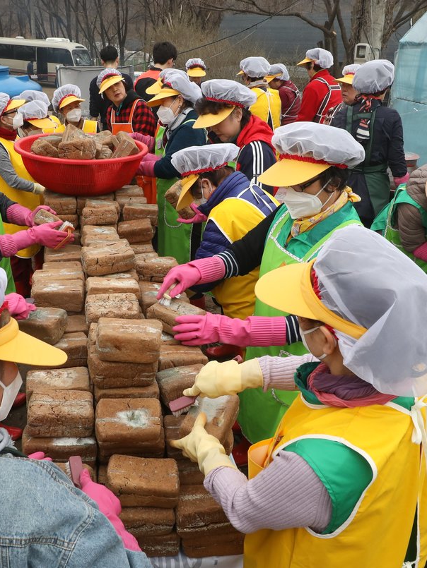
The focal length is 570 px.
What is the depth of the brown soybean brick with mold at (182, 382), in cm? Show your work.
Endpoints: (156, 377), (202, 365)
Physical span ~ 22.8 cm
Apparent span = sqrt((202 - 156)**2 + (377 - 365)**2) = 48 px
Depth = focal length * physical span / apparent span = 570 * 22.8 / 48 = 270.8 cm
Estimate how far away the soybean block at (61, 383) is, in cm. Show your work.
Endpoints: (25, 384), (89, 377)
Physical span ~ 31.0 cm
Apparent span = sqrt((89 - 25)**2 + (384 - 377)**2) = 64 px
Depth = focal length * physical span / apparent span = 570 * 31.0 / 64 = 276.1 cm
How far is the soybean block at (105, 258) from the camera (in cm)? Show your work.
Endpoints: (82, 262), (134, 252)
Physical span ~ 32.4 cm
Apparent span = sqrt((134 - 82)**2 + (262 - 252)**2) = 53 px
Depth = focal length * physical span / apparent span = 570 * 32.4 / 53 = 348.5 cm
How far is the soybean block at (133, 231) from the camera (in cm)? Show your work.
Endpoints: (117, 231), (154, 231)
Physical span ~ 27.8 cm
Apparent span = 154 - 117 = 37 px
Depth = focal length * physical span / apparent span = 570 * 27.8 / 37 = 428.3 cm
